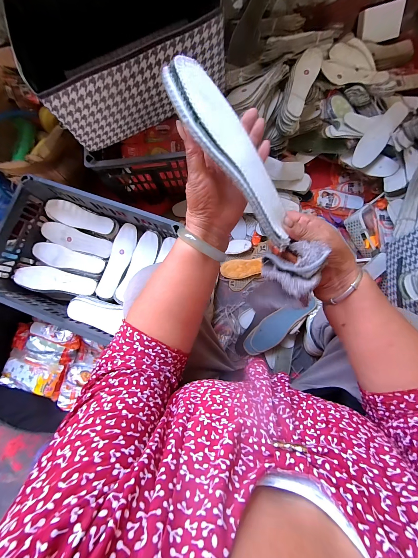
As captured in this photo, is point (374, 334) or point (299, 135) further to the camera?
point (299, 135)

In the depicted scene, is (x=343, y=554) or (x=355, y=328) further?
(x=355, y=328)

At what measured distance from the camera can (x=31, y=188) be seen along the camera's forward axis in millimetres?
652

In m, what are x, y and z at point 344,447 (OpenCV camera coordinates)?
(0.131, 0.163, 0.223)

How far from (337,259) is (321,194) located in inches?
27.75

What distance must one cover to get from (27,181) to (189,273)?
642 millimetres

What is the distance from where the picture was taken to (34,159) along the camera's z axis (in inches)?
25.57

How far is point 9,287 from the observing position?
2.200 feet

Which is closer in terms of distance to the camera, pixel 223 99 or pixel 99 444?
pixel 99 444

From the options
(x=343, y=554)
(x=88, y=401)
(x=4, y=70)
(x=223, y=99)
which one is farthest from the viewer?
(x=4, y=70)

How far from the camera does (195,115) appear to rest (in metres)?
0.231

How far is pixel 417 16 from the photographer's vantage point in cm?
92.7

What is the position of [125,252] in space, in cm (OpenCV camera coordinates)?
(-25.6, -8.0, 70.5)

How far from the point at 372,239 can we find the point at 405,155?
0.261 meters

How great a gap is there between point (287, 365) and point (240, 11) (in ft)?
3.933

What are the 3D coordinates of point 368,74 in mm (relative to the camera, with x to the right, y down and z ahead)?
(515, -660, 742)

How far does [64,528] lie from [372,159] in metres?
0.993

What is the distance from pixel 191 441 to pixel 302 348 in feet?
2.164

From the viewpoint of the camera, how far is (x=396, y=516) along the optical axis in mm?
164

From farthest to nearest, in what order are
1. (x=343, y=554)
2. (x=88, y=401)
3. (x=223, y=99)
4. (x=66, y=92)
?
(x=66, y=92)
(x=223, y=99)
(x=88, y=401)
(x=343, y=554)

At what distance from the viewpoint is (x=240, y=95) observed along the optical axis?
2.230 ft

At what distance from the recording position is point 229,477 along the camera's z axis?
17.9 cm

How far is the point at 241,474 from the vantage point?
0.618 feet
